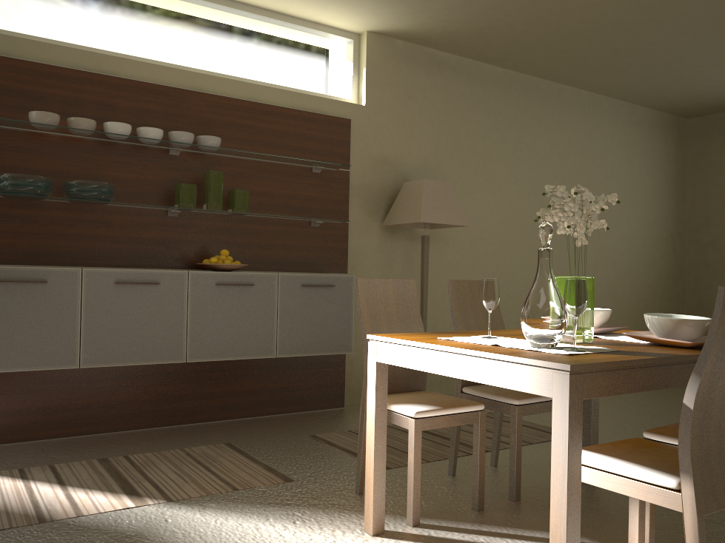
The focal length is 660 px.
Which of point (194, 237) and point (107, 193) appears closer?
point (107, 193)

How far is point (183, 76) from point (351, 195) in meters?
1.53

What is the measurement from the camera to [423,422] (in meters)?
2.72

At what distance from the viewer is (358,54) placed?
5.33 metres

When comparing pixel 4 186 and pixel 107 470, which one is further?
pixel 4 186

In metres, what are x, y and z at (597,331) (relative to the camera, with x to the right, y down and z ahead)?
(0.99, 0.25, 2.77)

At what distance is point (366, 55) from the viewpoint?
5.25 metres

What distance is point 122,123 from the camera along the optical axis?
13.0 ft

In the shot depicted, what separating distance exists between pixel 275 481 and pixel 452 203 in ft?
8.83

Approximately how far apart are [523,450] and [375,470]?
1.67 metres

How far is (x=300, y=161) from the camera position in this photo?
184 inches

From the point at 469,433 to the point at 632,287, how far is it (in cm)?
379

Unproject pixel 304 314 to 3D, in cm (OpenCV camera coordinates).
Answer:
(-40, 30, 452)

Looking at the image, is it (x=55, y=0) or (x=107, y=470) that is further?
(x=55, y=0)

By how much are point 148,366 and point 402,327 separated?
6.41 ft

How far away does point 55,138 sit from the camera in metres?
3.96

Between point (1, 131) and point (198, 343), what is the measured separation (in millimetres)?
1675

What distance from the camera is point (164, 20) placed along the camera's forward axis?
447 cm

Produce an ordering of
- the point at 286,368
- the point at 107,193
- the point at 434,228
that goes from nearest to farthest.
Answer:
the point at 107,193
the point at 286,368
the point at 434,228

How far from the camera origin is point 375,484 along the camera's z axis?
259 cm

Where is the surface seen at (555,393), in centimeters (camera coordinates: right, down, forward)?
(54, 35, 185)

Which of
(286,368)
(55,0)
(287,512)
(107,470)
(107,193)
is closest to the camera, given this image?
(287,512)

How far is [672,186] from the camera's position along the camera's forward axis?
764 cm
